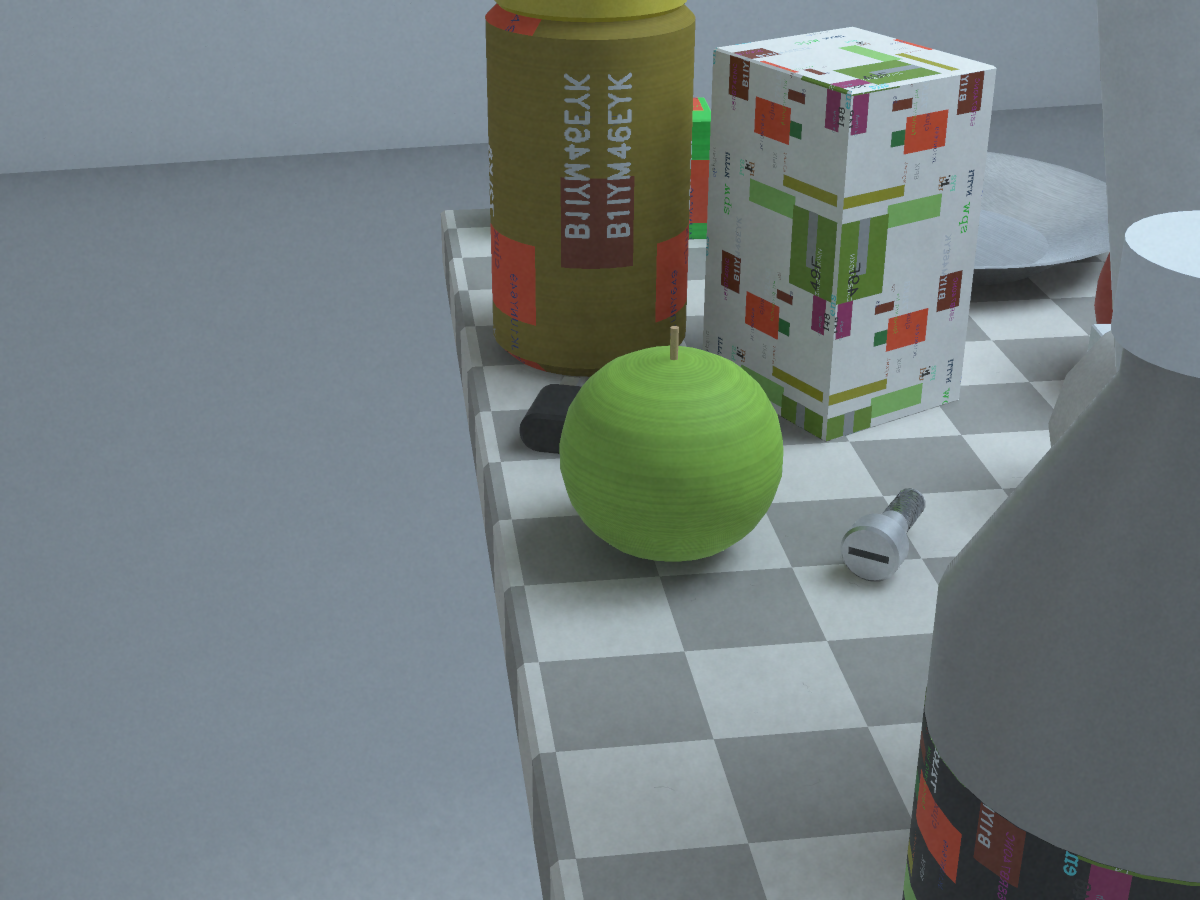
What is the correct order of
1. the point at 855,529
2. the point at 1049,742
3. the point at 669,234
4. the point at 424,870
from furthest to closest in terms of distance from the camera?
the point at 424,870
the point at 669,234
the point at 855,529
the point at 1049,742

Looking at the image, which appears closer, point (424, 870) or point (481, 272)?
point (481, 272)

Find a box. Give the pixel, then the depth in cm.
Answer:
(844, 222), 55.6 cm

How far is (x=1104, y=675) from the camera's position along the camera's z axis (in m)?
0.216

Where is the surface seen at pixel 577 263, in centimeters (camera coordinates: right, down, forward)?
(-0.8, -7.0, 61.7)

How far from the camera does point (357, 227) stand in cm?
296.3

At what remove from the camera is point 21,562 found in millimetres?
1904

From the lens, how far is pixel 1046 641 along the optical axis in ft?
0.727

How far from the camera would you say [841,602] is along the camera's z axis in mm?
496

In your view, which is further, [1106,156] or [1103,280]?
[1103,280]

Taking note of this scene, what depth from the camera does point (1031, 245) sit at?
2.530ft

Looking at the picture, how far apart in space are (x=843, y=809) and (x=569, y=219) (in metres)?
0.275

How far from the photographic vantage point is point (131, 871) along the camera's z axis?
4.709 ft

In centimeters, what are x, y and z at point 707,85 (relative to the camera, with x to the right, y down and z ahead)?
(22.9, -77.5, 351.2)

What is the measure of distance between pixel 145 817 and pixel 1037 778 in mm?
1391

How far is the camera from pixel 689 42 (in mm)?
605

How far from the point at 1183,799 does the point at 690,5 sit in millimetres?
3357

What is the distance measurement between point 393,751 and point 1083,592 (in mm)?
1422
